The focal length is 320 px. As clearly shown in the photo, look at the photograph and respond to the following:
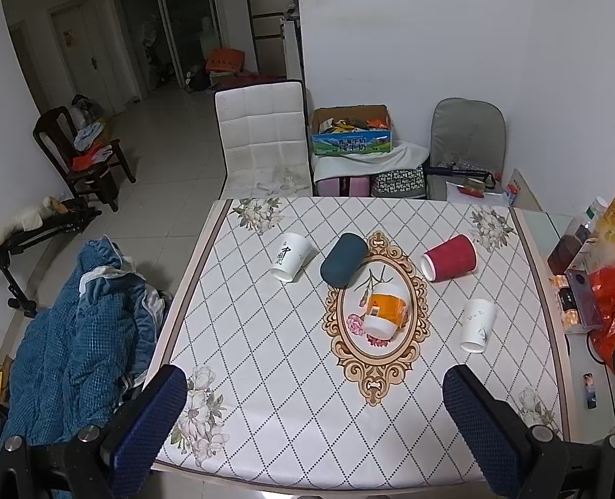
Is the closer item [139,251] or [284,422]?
[284,422]

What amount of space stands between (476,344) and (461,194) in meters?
0.912

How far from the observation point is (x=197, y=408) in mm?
494

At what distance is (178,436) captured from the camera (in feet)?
1.497

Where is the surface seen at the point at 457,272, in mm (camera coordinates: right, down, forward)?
(315, 44, 608)

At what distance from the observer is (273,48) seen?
3.309 meters

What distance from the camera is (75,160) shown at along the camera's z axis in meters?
1.818

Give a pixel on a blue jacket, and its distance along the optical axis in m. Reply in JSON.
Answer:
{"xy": [76, 337], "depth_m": 0.838}

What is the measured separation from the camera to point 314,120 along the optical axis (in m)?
1.365

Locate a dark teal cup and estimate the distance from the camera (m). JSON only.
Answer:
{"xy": [344, 260], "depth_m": 0.624}

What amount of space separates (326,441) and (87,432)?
474 mm

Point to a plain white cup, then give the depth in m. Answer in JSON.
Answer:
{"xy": [477, 325], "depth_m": 0.501}

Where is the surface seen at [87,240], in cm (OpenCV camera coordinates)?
(-163.8, -10.3, 192.2)

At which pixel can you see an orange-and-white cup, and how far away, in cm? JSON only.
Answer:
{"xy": [386, 310], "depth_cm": 53.0}

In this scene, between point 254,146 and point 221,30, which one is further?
point 221,30

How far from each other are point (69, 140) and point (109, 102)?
2.205m

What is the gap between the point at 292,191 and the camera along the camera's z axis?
1.327 metres

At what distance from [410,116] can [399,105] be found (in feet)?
0.256

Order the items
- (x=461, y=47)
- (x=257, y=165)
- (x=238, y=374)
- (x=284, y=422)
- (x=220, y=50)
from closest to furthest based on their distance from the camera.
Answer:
(x=284, y=422)
(x=238, y=374)
(x=461, y=47)
(x=257, y=165)
(x=220, y=50)

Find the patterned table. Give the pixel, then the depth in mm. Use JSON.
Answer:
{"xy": [260, 419], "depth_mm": 479}

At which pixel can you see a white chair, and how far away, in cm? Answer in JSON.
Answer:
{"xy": [263, 140], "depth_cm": 135.7}

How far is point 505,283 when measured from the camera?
0.618m

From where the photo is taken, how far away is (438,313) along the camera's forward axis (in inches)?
23.16
